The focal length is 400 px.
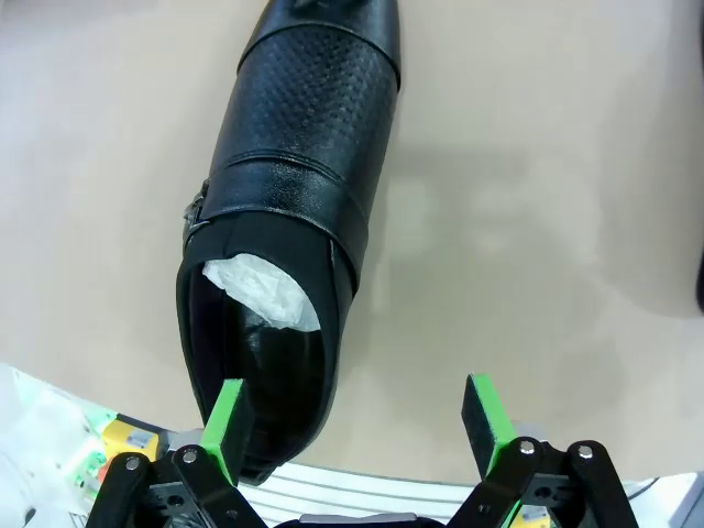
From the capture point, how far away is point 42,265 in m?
0.257

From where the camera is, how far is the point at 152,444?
41.5 centimetres

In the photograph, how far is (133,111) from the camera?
22.0cm

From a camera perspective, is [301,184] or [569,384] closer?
[301,184]

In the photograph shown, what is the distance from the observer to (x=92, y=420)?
447mm

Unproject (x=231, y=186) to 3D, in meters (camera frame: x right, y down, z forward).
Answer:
(-0.045, -0.032, 0.143)

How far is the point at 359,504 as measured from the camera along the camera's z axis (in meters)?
0.440

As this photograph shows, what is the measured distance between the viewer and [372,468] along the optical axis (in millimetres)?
261

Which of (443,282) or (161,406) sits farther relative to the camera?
(161,406)

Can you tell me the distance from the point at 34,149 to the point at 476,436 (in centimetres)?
35.0

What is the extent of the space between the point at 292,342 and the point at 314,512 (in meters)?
0.398

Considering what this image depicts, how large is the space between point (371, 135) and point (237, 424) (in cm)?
12.5

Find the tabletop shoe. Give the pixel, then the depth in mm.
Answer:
(292, 198), 138 mm

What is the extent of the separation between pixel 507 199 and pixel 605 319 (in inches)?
4.04

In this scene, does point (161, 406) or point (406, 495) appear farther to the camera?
point (406, 495)

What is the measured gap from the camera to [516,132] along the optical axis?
0.653ft

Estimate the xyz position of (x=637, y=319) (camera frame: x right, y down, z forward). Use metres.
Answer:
(0.187, 0.031, 0.214)

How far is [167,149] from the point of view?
22.3 centimetres
